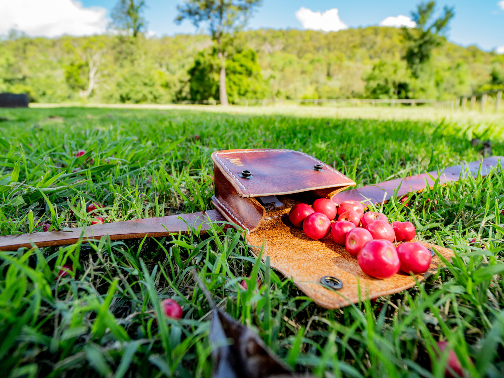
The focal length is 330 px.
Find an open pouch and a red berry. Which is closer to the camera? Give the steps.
Open pouch: at (286, 240), depth ≈ 19.8 cm
Red berry: at (379, 259), depth ≈ 15.6 cm
Compare the depths: 15.6 < 19.8
Closer: red berry
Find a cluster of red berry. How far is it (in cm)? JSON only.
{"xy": [364, 236], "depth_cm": 17.6}
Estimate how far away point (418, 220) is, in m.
0.232
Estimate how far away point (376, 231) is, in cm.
18.5
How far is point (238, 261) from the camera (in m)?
0.188
